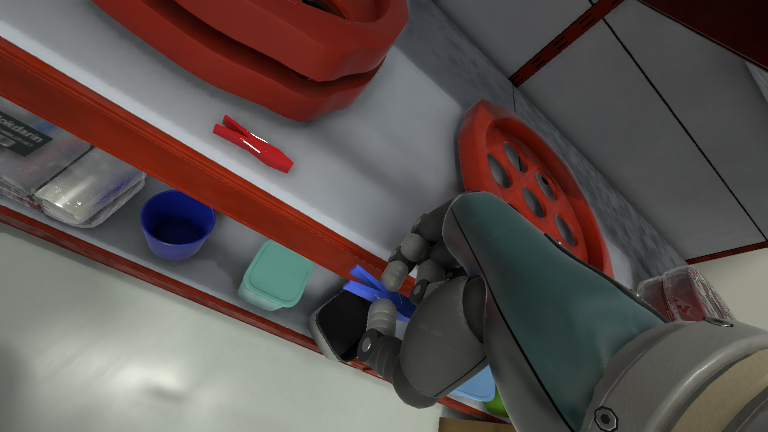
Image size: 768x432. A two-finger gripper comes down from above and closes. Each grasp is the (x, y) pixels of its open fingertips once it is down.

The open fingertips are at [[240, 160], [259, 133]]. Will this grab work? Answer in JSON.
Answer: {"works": true}

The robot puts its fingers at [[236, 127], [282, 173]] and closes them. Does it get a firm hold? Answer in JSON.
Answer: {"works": false, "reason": "too_narrow"}

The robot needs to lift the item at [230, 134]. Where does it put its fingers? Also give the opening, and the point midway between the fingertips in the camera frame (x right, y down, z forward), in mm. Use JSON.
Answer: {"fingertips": [[243, 164], [267, 135]], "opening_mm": 35, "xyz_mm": [-93, -48, 213]}

